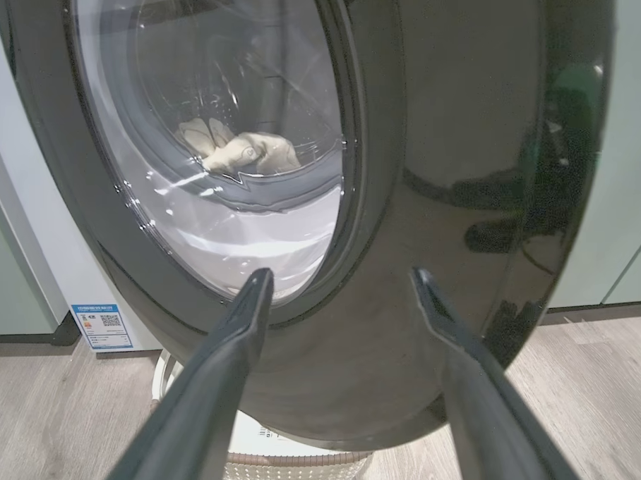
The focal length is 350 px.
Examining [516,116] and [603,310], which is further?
[603,310]

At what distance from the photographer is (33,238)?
473 mm

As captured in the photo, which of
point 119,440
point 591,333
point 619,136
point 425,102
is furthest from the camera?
point 591,333

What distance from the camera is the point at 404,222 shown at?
121 millimetres

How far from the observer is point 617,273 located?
0.649 metres

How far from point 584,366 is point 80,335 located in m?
0.996

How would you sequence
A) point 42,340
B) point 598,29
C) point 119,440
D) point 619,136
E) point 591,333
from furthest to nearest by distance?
point 591,333
point 42,340
point 119,440
point 619,136
point 598,29

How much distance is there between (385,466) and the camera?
0.503 meters

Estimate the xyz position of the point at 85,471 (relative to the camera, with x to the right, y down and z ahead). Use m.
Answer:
(-0.327, 0.322, 0.491)

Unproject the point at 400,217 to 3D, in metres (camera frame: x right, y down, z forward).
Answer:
(0.028, -0.008, 0.121)

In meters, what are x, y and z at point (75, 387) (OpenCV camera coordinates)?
(-0.409, 0.247, 0.594)

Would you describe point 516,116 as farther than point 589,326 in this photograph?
No

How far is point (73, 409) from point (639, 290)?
3.626ft

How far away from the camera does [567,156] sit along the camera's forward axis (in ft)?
0.272

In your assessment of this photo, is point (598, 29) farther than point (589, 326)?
No

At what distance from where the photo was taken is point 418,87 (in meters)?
0.101

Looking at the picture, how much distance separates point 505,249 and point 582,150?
0.034 metres

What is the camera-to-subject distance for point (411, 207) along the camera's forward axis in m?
0.117

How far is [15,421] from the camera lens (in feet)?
1.784

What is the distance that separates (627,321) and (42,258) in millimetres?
1179

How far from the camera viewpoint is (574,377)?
2.131 feet

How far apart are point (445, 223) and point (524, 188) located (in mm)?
26
